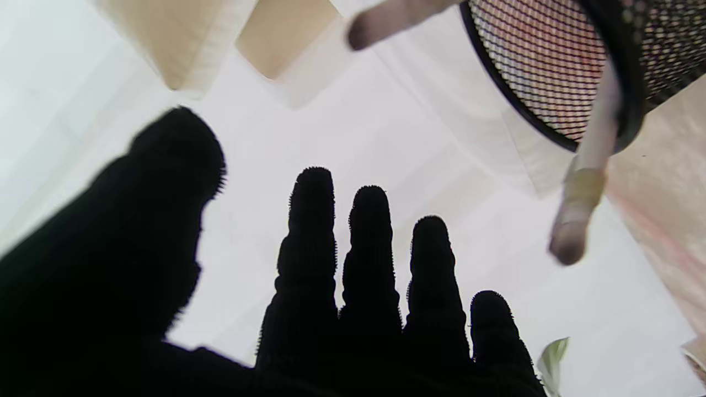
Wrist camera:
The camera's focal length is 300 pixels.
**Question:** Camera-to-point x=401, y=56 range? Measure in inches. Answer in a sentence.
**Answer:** Seen from the camera, point x=401, y=56 lies at a depth of 15 inches.

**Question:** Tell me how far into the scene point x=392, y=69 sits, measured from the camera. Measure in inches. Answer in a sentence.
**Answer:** Along the camera's viewing axis, point x=392, y=69 is 15 inches out.

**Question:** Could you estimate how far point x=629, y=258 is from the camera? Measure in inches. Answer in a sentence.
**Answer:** Point x=629, y=258 has a depth from the camera of 16 inches.

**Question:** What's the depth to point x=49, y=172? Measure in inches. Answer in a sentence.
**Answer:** The z-distance from the camera to point x=49, y=172 is 16 inches.

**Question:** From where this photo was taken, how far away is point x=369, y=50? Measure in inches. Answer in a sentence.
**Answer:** The distance between the lens and point x=369, y=50 is 15 inches.

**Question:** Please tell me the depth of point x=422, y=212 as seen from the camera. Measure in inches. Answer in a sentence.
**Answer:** From the look of it, point x=422, y=212 is 16 inches from the camera.

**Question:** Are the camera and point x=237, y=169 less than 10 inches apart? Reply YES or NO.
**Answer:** NO

